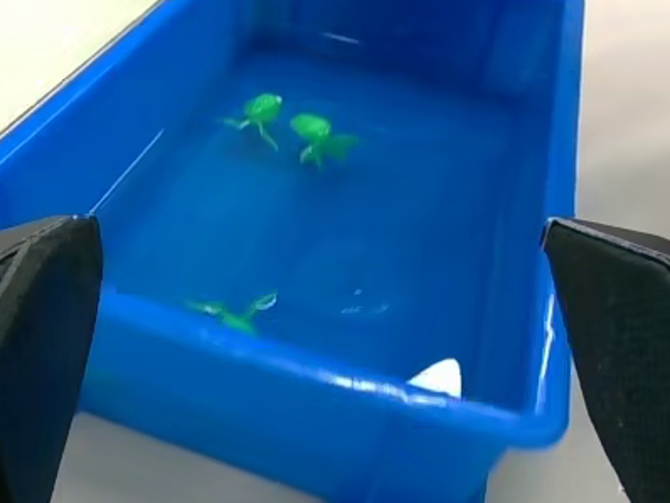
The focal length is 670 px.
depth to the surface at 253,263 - 277 mm
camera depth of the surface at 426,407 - 158 mm
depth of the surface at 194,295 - 260 mm
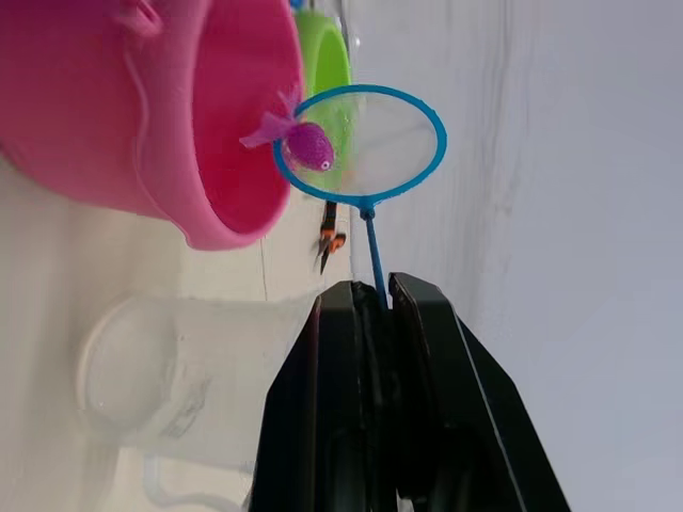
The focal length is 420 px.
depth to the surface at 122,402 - 208 mm
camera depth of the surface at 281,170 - 167 mm
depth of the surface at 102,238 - 210 mm
